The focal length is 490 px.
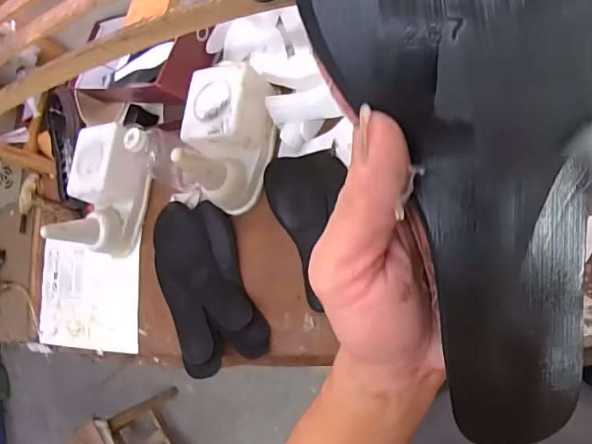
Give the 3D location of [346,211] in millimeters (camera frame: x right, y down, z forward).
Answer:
(16, -3, 159)

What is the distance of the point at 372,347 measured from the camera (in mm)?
177

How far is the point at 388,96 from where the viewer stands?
0.494 feet

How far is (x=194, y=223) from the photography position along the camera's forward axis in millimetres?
765

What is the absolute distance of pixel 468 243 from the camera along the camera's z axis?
15.3 cm

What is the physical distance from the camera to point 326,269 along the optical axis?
16.8 cm

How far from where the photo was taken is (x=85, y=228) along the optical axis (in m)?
0.750

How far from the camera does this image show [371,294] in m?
0.165

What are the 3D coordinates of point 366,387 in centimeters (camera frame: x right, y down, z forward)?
(3.1, 7.7, 21.8)

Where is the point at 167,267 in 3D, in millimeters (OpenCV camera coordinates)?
(-203, 62, 746)

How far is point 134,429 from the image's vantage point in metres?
1.690

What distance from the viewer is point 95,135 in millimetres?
780
